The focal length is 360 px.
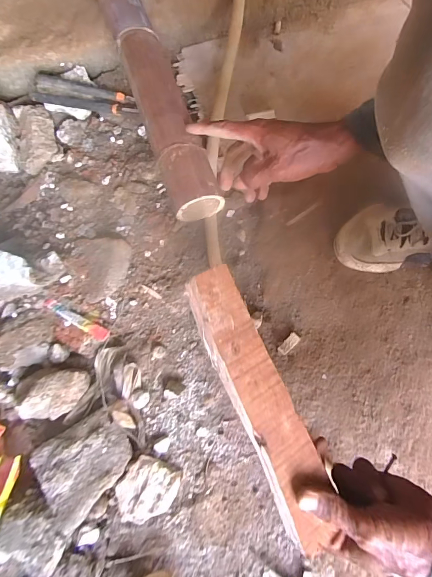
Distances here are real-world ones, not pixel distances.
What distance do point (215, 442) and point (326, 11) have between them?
772 mm

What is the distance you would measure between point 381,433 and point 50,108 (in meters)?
0.709

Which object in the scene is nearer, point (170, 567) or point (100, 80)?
point (170, 567)

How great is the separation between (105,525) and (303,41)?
0.817 m

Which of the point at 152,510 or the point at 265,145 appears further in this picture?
the point at 152,510

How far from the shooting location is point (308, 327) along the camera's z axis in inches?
20.66

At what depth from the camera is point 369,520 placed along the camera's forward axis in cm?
32.3

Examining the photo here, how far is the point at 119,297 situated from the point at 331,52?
573mm

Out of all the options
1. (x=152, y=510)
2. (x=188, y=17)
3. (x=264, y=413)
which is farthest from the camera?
(x=188, y=17)

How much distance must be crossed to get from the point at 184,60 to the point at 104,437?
1.986 ft

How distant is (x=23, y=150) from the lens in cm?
59.1

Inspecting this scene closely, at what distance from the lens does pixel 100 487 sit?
19.47 inches

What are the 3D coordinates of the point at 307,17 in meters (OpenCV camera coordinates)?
(0.177, -0.527, 0.607)

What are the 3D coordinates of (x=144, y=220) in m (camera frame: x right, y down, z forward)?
(-0.108, -0.111, 0.563)

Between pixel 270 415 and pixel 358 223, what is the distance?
0.977ft

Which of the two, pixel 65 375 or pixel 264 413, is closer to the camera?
pixel 264 413

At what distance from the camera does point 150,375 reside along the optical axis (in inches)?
21.23

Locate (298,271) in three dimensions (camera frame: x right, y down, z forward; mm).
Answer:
(127, -29, 532)

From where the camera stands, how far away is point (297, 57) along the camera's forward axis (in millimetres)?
597

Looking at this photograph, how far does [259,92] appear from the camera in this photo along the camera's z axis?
0.590m

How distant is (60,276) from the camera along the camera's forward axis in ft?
1.781

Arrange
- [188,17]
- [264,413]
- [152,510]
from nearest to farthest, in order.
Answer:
[264,413]
[152,510]
[188,17]

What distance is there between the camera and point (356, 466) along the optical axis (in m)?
0.384
